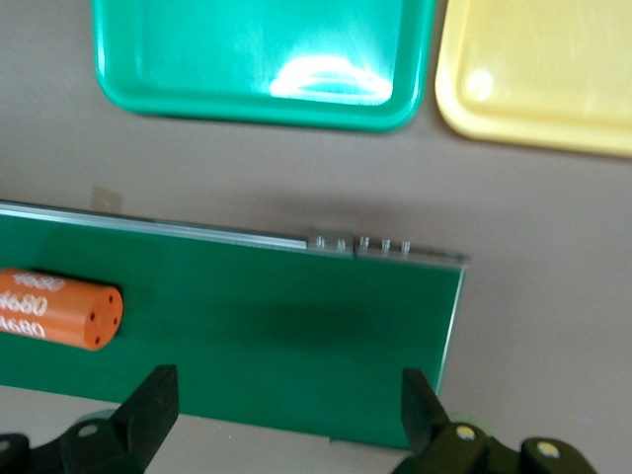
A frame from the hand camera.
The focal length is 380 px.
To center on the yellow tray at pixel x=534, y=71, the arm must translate right.
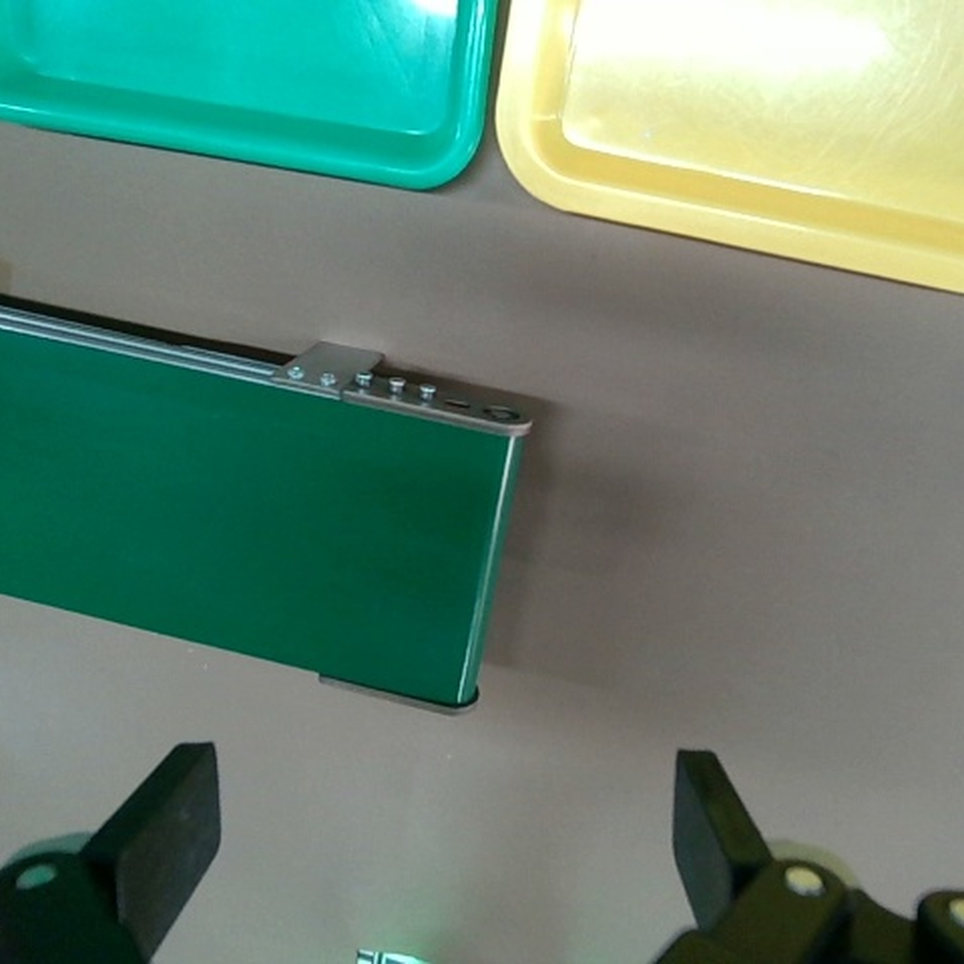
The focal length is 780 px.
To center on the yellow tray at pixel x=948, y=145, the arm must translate right.
